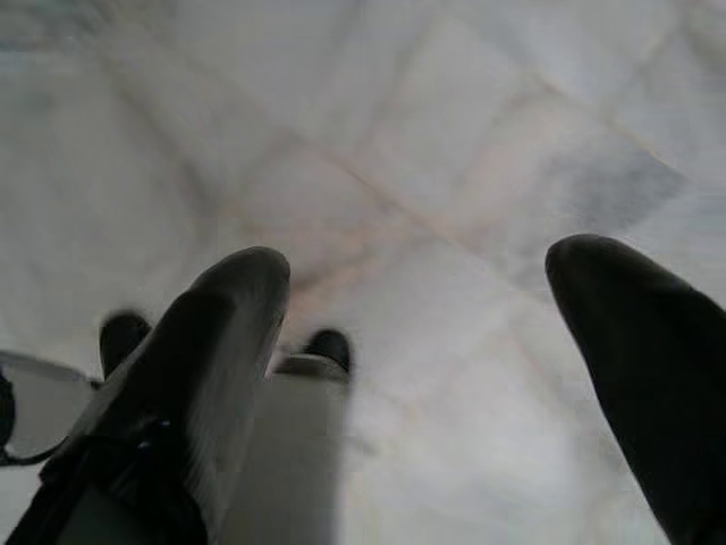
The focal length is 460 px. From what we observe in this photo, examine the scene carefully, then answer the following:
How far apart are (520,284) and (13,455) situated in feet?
1.905

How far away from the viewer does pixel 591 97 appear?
62.5 cm

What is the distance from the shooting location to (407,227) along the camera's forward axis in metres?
0.640

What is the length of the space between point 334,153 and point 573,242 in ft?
1.815

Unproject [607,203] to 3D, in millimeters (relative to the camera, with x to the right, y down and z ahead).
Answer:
(339, -90, 630)

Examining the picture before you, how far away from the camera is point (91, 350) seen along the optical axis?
26.28 inches

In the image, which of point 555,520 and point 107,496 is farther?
point 555,520

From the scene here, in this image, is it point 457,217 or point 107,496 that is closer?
point 107,496

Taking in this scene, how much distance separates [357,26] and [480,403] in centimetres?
55.6

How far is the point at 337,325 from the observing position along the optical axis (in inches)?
25.47

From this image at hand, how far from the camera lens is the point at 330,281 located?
0.645m

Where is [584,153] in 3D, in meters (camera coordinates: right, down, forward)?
(0.306, -0.159, 0.628)

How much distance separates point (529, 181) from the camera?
0.631 meters

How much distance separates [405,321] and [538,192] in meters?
0.258

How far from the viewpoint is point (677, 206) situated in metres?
0.628

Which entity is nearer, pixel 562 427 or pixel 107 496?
pixel 107 496

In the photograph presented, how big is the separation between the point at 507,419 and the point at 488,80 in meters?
0.475

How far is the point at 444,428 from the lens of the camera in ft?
2.123

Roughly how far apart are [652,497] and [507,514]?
0.680 metres

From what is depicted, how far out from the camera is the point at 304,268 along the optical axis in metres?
0.647

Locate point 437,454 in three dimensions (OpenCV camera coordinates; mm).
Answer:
(105, 266, 650)
